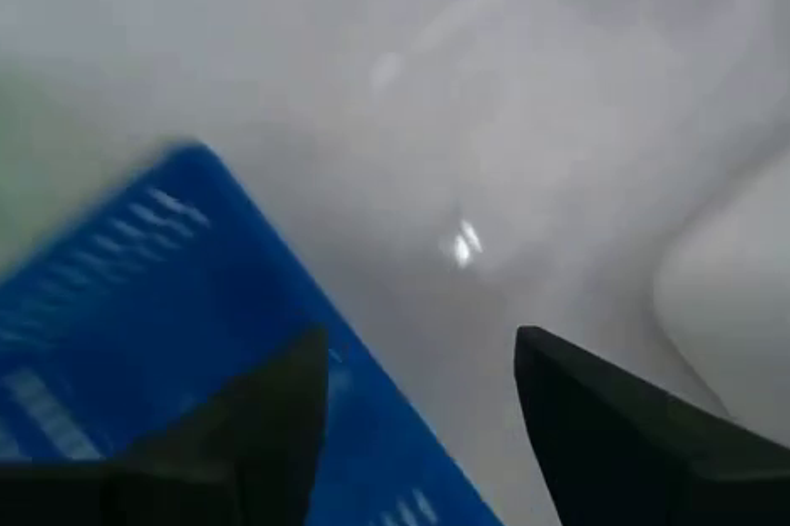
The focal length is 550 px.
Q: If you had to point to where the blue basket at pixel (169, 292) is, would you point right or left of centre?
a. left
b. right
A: a
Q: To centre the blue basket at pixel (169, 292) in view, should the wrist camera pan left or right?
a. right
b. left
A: b
